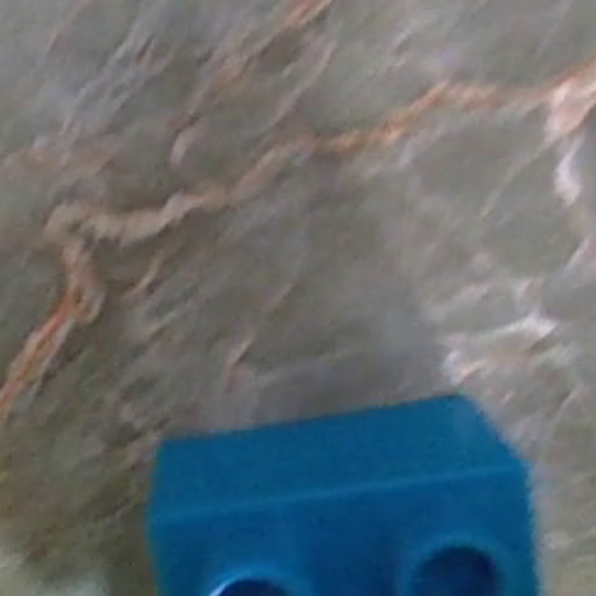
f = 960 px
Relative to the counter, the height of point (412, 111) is 0 cm.
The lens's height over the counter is 9 cm.
